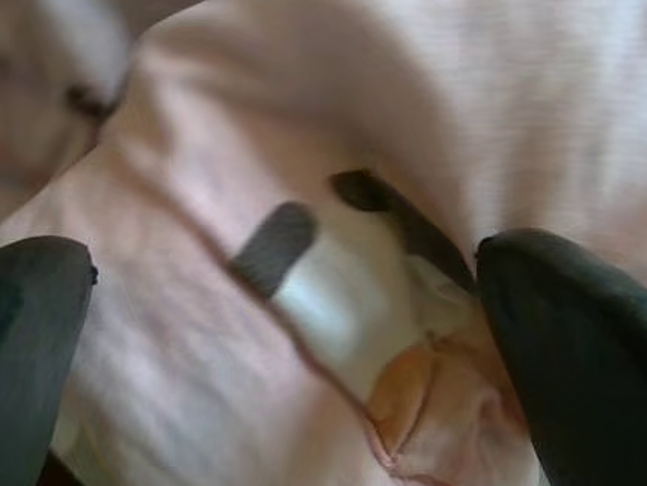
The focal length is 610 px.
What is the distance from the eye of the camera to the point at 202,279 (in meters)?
0.102

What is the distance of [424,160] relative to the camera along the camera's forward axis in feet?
0.330

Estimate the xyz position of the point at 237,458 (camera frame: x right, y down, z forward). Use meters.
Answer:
(-0.015, 0.038, 0.103)

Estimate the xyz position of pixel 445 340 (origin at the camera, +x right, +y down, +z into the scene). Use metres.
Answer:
(0.022, 0.018, 0.114)

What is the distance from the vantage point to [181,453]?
0.101 m

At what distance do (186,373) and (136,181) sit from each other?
0.113ft

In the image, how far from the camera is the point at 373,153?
0.104 metres

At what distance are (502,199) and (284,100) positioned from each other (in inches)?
1.55

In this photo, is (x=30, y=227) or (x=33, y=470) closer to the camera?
(x=33, y=470)

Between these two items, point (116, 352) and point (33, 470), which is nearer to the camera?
point (33, 470)

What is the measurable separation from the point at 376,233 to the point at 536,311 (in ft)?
0.103

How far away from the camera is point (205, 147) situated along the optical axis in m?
0.103

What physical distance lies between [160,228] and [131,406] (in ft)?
0.101

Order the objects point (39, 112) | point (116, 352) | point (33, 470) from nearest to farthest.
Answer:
point (33, 470), point (116, 352), point (39, 112)

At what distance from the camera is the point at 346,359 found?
0.359 ft

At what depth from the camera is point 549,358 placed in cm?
8.6

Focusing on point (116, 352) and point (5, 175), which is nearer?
point (116, 352)

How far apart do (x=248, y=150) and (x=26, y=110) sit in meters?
0.071

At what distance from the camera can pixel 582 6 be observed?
0.088 metres

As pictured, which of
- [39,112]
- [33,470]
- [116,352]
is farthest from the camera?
[39,112]

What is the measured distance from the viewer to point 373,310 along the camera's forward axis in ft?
0.361

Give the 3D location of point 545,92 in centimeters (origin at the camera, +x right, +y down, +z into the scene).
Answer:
(3.2, -2.2, 9.0)
